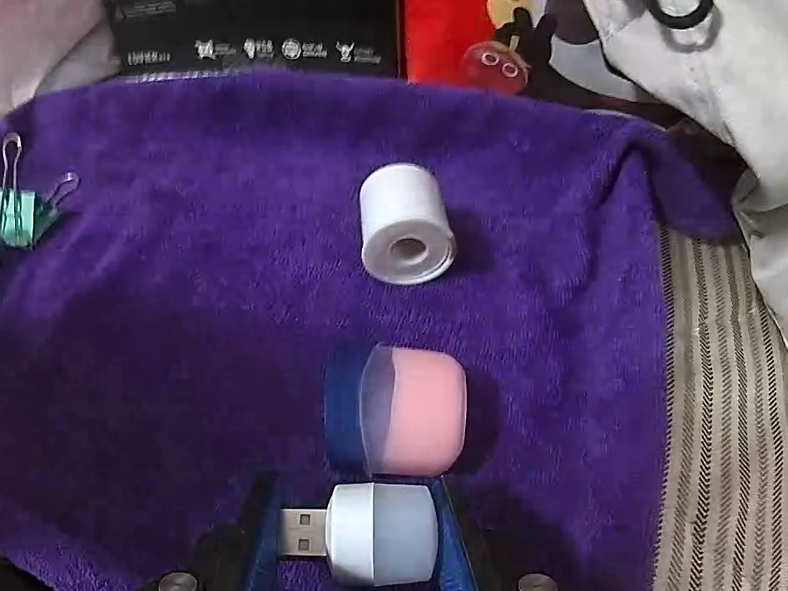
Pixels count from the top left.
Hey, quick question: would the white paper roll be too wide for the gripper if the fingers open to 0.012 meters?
Yes
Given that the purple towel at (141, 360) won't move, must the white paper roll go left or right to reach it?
Left
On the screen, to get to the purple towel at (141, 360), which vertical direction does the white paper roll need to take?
Down
